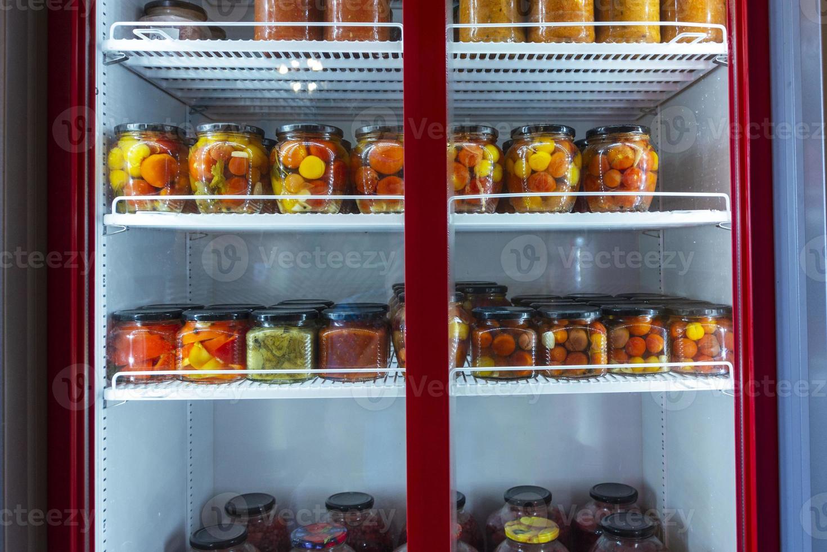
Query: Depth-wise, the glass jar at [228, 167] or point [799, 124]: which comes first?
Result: That's point [799, 124].
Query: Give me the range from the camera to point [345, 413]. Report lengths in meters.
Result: I'd estimate 1.362m.
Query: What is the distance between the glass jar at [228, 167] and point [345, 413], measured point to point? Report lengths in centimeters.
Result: Around 55.2cm.
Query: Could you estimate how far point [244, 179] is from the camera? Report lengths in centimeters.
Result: 109.2cm from the camera.
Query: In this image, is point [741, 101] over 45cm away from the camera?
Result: yes
